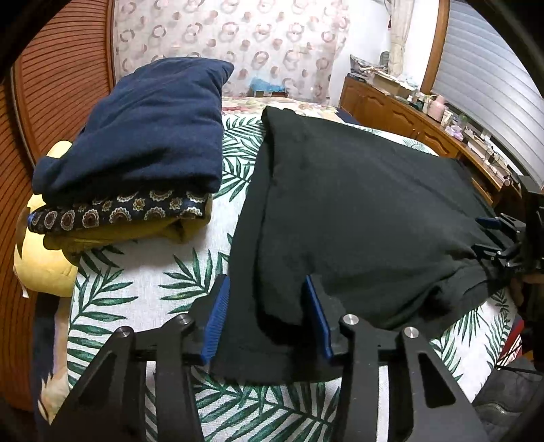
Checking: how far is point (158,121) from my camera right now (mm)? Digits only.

114

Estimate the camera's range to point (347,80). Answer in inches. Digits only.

65.7

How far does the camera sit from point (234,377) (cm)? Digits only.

9.3

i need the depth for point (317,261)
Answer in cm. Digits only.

13.2

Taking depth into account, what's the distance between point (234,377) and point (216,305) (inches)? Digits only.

1.8

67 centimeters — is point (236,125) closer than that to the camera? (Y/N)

Y.

